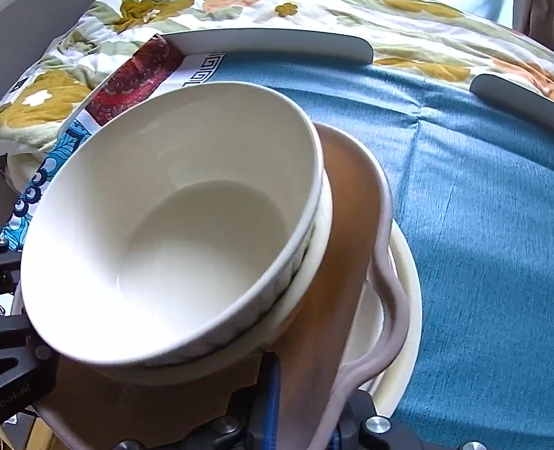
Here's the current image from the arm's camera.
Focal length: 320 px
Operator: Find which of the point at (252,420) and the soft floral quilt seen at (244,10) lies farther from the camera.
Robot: The soft floral quilt seen at (244,10).
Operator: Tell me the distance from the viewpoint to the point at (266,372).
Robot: Approximately 9.3 cm.
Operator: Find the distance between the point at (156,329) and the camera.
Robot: Approximately 11.3 cm.
